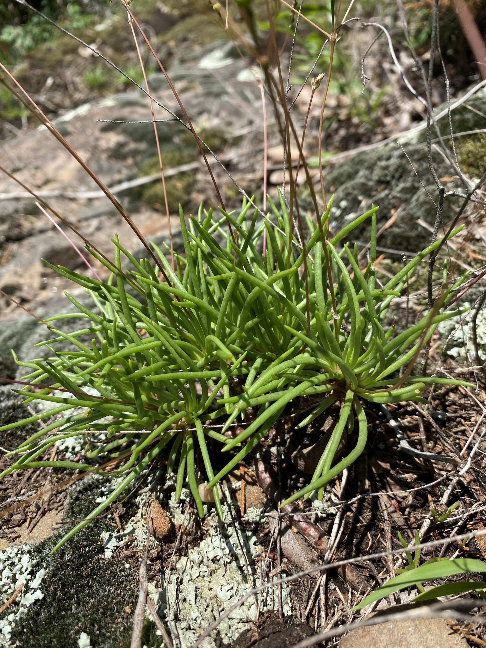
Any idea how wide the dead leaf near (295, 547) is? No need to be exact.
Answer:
About 1 centimeter.
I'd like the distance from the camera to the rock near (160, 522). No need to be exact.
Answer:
The rock near (160, 522) sits about 21 centimeters away.
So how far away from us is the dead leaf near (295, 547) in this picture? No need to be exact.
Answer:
That's 20 centimeters.
